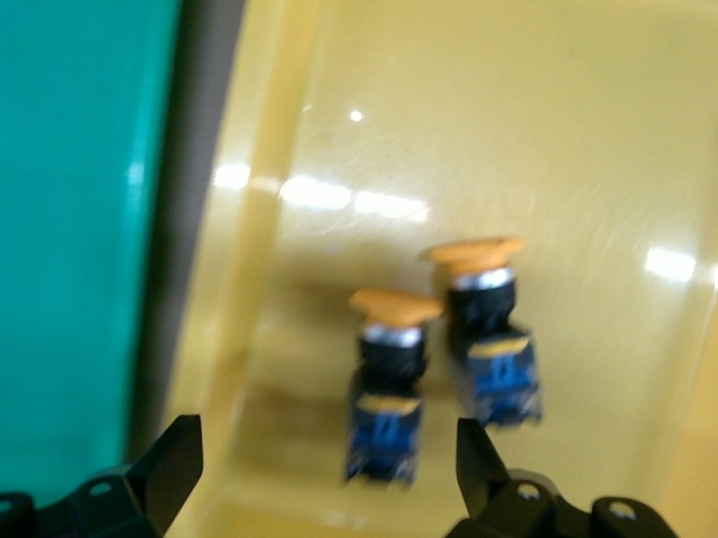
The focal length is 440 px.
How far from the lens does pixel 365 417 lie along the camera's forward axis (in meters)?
0.176

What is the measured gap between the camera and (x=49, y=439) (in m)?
0.204

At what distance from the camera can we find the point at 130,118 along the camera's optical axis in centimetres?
19.2

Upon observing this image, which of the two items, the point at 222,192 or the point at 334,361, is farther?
the point at 334,361

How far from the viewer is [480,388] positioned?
0.586ft

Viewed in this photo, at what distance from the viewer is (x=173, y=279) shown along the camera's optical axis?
0.647 feet

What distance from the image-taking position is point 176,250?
0.642ft

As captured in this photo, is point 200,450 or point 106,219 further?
point 106,219

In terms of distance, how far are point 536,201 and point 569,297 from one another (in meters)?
0.050

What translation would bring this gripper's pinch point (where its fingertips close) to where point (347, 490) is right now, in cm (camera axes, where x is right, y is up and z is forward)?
(0.3, -4.9, 5.1)

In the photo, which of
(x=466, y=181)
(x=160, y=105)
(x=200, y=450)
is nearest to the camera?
(x=200, y=450)

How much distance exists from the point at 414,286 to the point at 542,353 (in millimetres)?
73

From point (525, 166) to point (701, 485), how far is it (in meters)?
0.179

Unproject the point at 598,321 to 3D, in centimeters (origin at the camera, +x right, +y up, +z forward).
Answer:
(11.6, -2.5, 21.2)

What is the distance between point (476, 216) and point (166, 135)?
0.476ft

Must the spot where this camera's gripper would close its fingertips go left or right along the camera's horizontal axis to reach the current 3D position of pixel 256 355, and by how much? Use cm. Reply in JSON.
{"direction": "left", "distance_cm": 3.9}

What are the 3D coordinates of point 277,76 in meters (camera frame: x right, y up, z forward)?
(-0.033, 0.076, 0.170)

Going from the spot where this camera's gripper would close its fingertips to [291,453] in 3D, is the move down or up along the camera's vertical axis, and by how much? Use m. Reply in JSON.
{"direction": "down", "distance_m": 0.029}

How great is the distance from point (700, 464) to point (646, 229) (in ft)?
0.391

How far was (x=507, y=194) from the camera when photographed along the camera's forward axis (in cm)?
20.4

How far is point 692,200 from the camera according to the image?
0.682 ft

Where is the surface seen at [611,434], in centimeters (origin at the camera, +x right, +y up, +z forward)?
(12.7, -8.3, 21.8)

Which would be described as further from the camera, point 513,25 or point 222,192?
point 513,25

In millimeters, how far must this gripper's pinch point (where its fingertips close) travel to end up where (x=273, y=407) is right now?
54

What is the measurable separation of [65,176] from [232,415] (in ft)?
0.435

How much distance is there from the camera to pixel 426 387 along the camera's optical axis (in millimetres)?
213

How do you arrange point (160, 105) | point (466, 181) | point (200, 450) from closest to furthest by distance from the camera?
point (200, 450)
point (160, 105)
point (466, 181)
